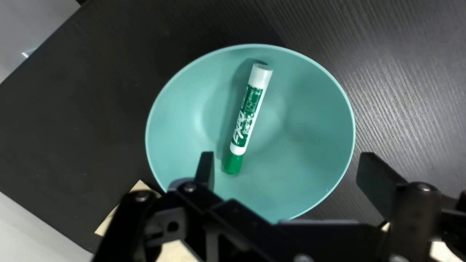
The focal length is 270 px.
**Could a parallel gripper set to 2.7 cm close around the green marker seen at 249,113?
[1] No [2] Yes**
[2] Yes

**How far is it from the blue bowl seen at 309,116 over to the green marker seen at 249,113?
[1] 6 cm [2] 3 cm**
[1] 6 cm

